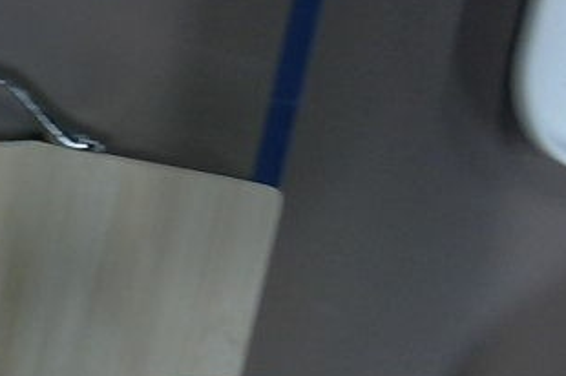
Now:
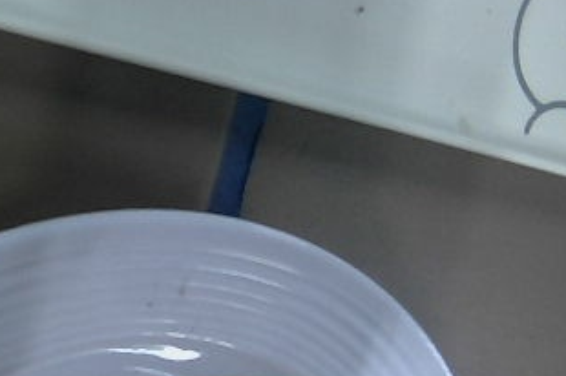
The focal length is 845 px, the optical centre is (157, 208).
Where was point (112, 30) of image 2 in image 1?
out of view
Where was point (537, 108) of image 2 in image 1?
out of view
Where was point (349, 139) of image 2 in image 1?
out of view
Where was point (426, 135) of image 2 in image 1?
out of view
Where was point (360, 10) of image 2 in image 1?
out of view
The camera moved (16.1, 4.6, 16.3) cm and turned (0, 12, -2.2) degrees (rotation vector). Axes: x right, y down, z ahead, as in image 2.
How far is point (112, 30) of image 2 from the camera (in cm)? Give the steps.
Match in image 1: out of view, so can't triangulate
Estimated depth ≈ 18.8 cm
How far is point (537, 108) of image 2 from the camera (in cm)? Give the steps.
Match in image 1: out of view, so can't triangulate
Estimated depth ≈ 24.5 cm
